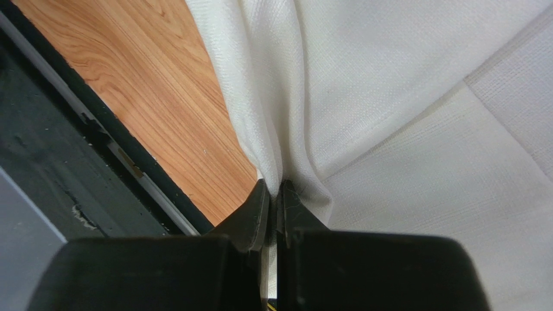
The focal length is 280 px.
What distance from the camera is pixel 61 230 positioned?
0.26 m

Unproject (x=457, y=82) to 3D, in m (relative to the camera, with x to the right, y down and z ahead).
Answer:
(0.072, -0.028, 0.108)

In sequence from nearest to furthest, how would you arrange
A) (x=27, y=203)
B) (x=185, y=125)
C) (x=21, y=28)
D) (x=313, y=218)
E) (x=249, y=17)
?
(x=313, y=218)
(x=249, y=17)
(x=185, y=125)
(x=21, y=28)
(x=27, y=203)

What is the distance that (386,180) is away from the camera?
0.430 ft

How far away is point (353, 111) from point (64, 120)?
0.705 feet

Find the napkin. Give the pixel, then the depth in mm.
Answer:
(402,97), 115 mm

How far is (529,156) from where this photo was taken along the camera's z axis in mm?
108

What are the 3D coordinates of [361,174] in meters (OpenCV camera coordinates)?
(0.043, 0.010, 0.134)

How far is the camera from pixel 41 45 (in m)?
0.20

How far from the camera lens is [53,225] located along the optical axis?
10.51 inches

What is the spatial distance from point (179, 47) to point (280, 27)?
0.214 feet

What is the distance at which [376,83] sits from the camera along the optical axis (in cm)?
11.7

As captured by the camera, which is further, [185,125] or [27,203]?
[27,203]

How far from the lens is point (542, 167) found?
4.25 inches

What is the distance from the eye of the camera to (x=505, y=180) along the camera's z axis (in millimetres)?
114

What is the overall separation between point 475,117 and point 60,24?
24.2 cm

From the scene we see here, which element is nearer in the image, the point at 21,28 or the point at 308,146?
the point at 308,146

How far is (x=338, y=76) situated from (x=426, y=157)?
5.3 centimetres
